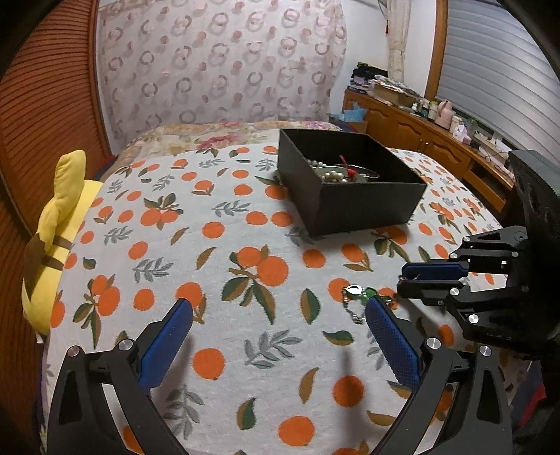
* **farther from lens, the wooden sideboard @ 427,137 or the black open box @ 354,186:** The wooden sideboard
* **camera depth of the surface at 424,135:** 116 centimetres
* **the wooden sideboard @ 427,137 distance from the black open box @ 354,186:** 156 centimetres
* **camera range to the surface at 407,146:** 134 centimetres
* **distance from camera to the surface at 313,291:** 15 centimetres
